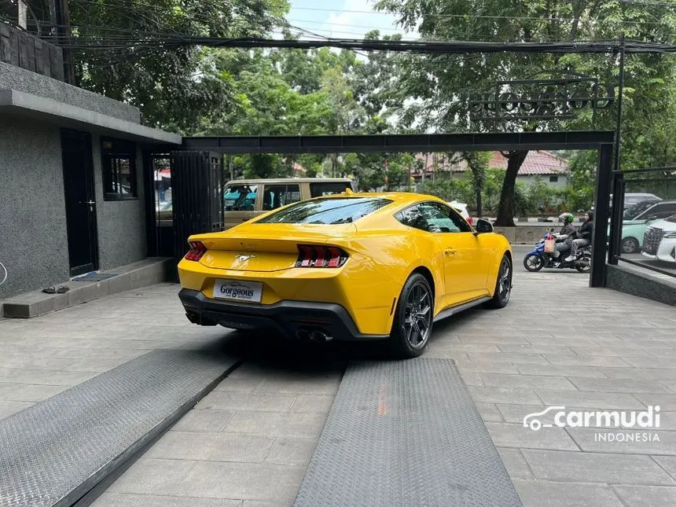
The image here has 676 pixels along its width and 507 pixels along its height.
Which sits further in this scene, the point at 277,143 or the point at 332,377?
the point at 277,143

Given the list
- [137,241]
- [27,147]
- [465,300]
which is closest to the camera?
[465,300]

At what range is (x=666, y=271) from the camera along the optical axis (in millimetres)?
7566

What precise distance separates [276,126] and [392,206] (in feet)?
70.7

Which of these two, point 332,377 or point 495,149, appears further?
point 495,149

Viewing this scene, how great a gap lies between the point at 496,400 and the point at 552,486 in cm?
110

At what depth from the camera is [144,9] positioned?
13094 mm

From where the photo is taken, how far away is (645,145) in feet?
90.2

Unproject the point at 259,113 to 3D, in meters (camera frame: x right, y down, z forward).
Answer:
(-3.80, -6.79, 24.89)

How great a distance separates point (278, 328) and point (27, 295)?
4.54 metres

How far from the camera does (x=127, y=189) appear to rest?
9594 mm

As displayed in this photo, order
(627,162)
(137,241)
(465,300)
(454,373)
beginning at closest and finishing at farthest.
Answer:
(454,373)
(465,300)
(137,241)
(627,162)

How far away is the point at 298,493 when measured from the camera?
7.98ft

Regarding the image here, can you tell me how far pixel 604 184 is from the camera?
9.51 metres

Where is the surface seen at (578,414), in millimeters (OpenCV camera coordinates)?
(1612, 1078, 3430)

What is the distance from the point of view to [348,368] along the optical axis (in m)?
4.27

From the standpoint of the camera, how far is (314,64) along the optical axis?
128ft

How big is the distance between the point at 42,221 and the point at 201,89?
993 centimetres

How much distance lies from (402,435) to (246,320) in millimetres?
1605

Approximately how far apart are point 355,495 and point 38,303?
5569 millimetres

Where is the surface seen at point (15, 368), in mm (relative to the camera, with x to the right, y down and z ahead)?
(-2764, 983, 4391)

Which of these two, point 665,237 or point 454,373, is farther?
point 665,237

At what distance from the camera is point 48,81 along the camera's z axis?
7215 mm
